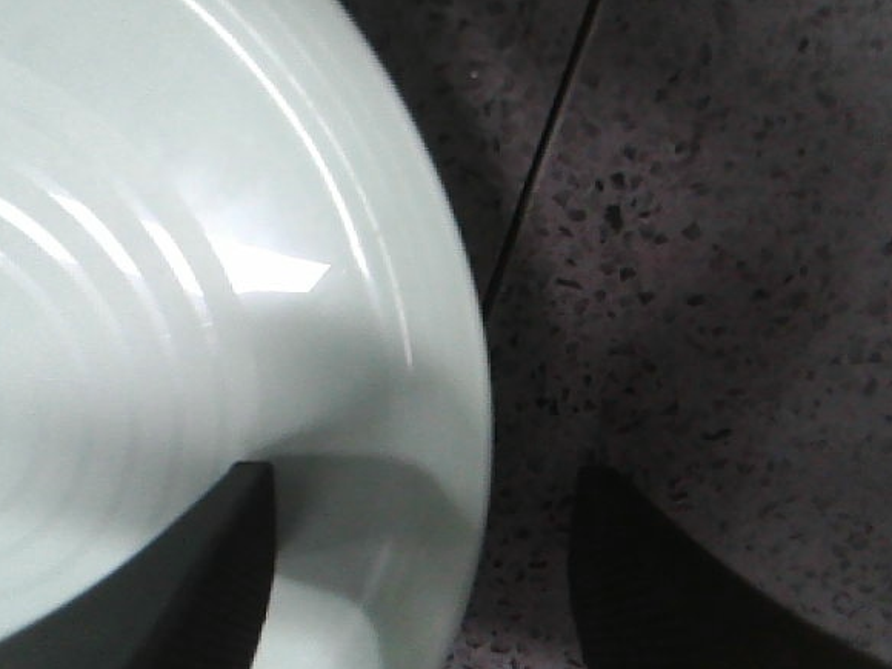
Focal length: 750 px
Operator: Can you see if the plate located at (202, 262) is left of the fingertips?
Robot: Yes.
